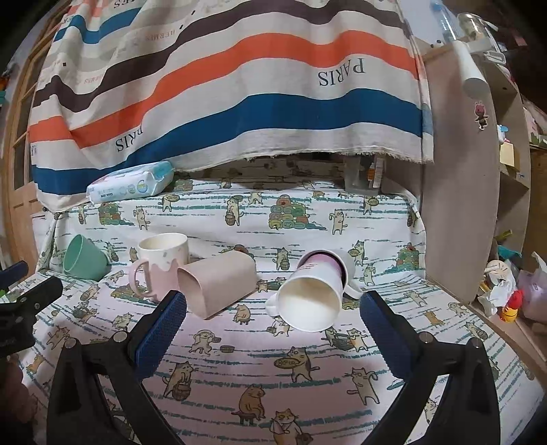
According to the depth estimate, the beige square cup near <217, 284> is 0.26 meters from the camera.
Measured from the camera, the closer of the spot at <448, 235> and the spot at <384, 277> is the spot at <448, 235>.
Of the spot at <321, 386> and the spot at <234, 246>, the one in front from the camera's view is the spot at <321, 386>.
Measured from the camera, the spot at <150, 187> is 0.36 meters away.
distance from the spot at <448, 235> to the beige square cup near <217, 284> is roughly 0.42 meters
